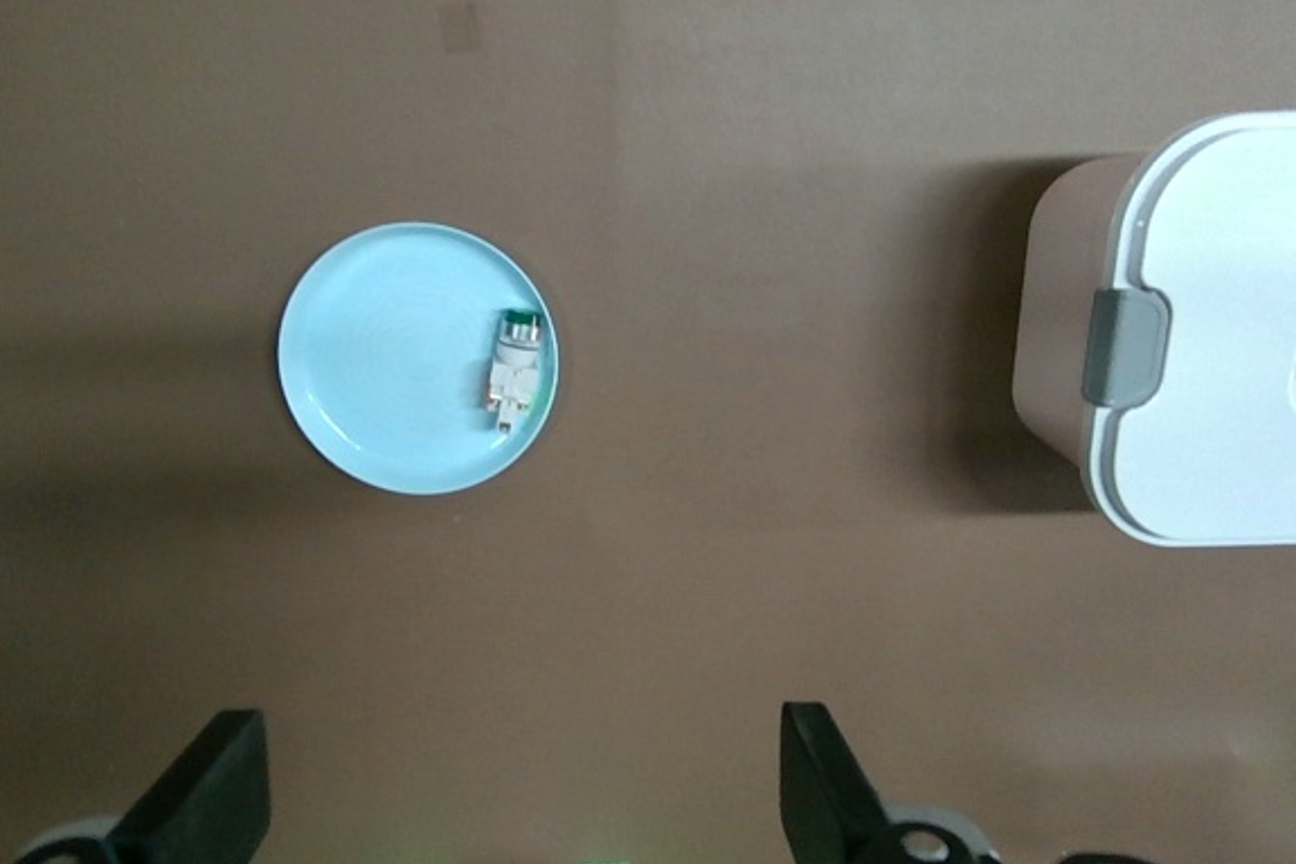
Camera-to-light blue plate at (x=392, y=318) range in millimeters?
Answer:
587
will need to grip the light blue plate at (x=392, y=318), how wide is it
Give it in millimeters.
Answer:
185
